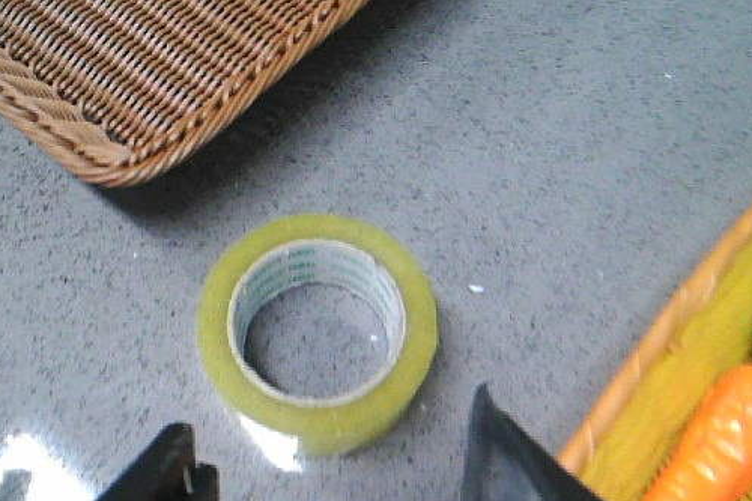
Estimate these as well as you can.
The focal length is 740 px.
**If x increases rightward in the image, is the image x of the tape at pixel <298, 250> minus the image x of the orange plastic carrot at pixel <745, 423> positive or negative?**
negative

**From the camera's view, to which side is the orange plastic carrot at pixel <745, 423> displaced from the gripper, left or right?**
right

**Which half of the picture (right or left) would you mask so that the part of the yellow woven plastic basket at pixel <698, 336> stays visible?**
left

